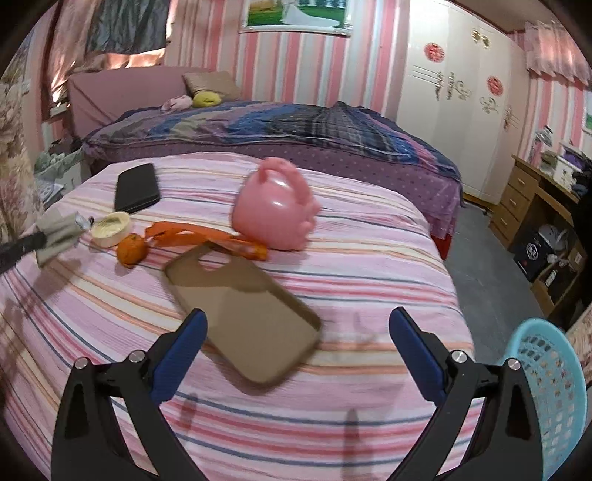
Looking through the camera, the striped pink sheet at (370, 259) is about 22.9 cm away.
Pixel (296, 86) is more remote from the camera than pixel (206, 158) by 184.3 cm.
In this photo, of pixel (129, 172) and the brown phone case at (240, 318), the more distant one is pixel (129, 172).
From where the picture was taken, pixel (185, 66) is about 181.9 cm away.
